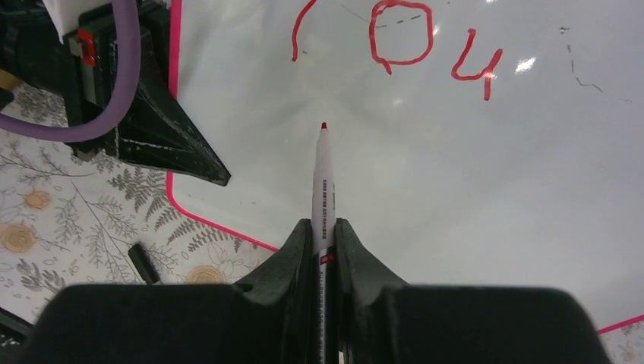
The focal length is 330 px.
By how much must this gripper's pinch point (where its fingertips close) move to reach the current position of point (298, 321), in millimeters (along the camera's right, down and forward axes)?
(-5, 12, -76)

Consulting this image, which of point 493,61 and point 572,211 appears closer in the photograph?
point 493,61

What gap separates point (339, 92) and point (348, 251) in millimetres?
120

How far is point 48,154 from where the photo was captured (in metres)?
0.31

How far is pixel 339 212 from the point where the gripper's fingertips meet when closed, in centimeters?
11.6

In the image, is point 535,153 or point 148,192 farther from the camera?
point 148,192

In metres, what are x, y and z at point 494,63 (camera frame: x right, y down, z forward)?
(0.087, -0.063, 0.167)

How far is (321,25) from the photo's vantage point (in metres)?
0.17

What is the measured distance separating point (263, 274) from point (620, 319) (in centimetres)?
35.0

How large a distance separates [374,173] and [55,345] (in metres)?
0.21

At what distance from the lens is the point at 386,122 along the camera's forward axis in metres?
0.20

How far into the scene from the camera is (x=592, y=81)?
0.16 m

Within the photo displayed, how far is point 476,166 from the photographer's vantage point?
0.687 feet

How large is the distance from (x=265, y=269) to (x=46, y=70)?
206 mm

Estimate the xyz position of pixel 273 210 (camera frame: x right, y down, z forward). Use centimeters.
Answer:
(-4.4, 2.1, 28.0)

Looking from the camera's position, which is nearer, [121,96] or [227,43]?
[121,96]

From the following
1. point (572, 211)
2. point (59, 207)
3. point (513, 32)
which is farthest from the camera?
point (59, 207)

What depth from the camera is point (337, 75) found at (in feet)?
0.62

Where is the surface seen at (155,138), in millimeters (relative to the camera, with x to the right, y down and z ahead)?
(-121, -34, 234)

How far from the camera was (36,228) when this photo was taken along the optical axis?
306 millimetres

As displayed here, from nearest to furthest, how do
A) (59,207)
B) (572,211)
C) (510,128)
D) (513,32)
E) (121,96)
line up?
(121,96), (513,32), (510,128), (572,211), (59,207)

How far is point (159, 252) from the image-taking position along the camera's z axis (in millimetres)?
324

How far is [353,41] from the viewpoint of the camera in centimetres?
17.5

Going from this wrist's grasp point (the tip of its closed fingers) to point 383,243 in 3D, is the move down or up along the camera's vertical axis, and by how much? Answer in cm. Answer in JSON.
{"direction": "down", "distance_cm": 3.1}

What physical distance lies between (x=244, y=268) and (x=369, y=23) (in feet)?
0.86

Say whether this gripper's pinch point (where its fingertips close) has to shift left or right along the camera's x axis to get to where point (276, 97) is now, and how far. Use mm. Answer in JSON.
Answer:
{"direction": "left", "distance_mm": 30}

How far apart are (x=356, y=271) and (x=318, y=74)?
0.449ft
